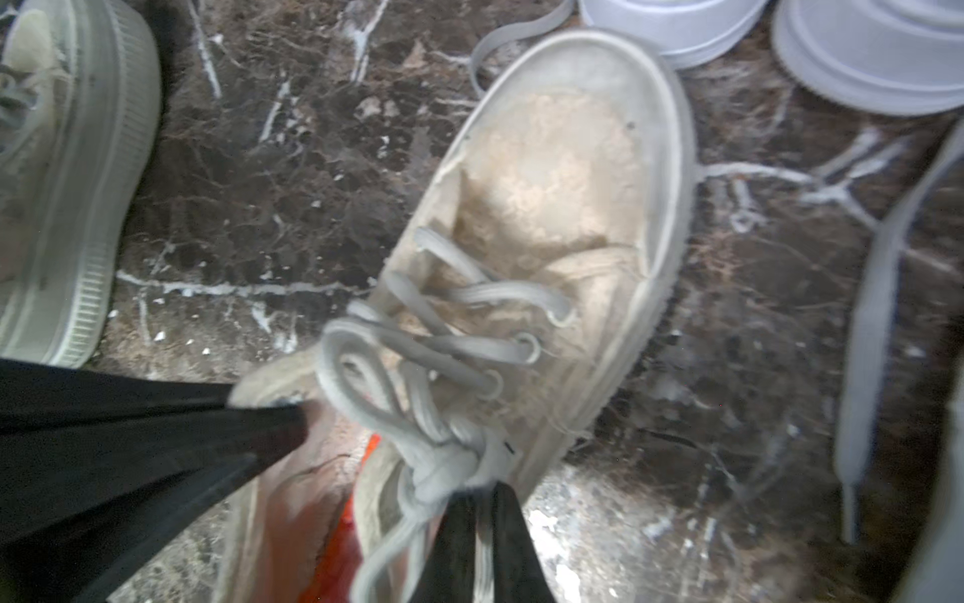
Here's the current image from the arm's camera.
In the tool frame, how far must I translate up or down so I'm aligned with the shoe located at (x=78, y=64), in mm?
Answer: up: 121 mm
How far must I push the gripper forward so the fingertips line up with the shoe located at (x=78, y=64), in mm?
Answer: about 183 mm
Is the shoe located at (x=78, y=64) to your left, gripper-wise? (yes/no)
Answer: yes
